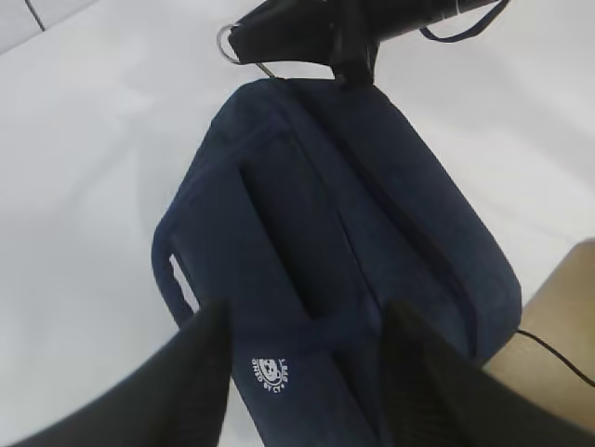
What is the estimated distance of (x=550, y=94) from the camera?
53.5 centimetres

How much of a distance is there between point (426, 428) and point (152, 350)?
359mm

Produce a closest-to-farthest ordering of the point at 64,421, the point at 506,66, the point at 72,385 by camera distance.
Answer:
the point at 64,421, the point at 72,385, the point at 506,66

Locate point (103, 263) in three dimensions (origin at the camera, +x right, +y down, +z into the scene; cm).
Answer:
(-17.8, 5.0, 42.3)

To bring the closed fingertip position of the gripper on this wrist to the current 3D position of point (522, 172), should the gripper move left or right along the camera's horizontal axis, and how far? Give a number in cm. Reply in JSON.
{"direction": "right", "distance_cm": 23.9}

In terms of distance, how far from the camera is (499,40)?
1.836 ft

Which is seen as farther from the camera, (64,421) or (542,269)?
(542,269)

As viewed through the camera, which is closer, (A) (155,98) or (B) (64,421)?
(B) (64,421)

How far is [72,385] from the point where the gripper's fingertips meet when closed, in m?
0.34

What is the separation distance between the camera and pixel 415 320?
101mm

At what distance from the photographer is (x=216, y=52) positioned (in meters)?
0.52

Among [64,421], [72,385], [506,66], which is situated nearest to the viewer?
[64,421]

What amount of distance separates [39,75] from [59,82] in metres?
0.02

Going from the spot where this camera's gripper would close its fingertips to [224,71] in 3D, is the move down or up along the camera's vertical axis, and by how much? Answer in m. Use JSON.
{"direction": "up", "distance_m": 0.185}

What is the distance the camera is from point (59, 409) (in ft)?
1.23

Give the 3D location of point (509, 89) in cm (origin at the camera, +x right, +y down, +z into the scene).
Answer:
(24.6, -13.7, 53.3)

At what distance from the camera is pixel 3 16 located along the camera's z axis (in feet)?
1.51

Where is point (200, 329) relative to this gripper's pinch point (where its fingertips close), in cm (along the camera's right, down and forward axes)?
(-2.3, -0.6, -2.3)

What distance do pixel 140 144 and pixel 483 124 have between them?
0.37 meters

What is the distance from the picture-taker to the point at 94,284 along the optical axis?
41.5cm

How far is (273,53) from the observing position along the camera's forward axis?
0.976ft

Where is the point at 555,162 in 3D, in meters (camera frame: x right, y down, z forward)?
(0.280, -0.050, 0.502)

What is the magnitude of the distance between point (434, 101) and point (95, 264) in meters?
0.39

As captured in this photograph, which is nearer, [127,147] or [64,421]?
[64,421]

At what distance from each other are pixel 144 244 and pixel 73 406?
0.474ft

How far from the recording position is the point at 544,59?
55.3 centimetres

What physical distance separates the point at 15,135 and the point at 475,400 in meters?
0.51
